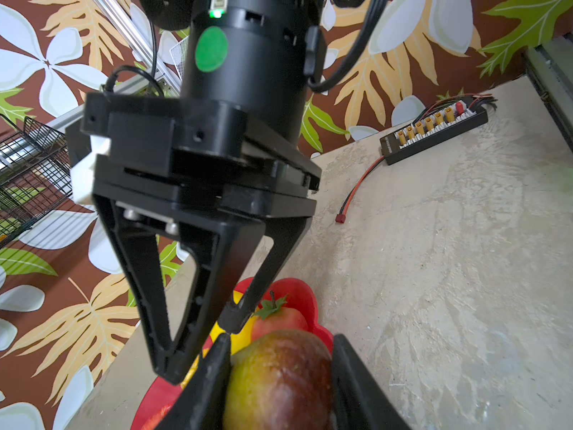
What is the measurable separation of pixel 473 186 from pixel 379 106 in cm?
32.7

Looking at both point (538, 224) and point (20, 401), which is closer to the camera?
point (538, 224)

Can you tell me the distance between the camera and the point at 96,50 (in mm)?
587

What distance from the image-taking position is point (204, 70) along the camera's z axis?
87mm

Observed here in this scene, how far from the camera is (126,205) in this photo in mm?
82

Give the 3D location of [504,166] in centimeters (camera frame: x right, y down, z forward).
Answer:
(24.9, -5.2, 28.2)

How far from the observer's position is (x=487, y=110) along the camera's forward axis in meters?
0.360

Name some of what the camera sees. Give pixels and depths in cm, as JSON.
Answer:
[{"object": "green-red pear", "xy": [281, 380], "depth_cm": 7.4}]

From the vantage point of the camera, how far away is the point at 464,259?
236mm

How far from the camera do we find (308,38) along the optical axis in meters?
0.097

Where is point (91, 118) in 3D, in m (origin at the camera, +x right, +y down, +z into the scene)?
(-0.059, -0.027, 0.071)

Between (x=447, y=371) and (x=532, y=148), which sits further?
(x=532, y=148)

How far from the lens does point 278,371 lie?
7.6cm

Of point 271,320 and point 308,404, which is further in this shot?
point 271,320

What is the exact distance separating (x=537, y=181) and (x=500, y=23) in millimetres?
304

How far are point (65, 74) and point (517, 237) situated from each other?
2.755 feet

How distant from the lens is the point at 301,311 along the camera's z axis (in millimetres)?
254

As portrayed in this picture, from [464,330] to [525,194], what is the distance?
0.150 m
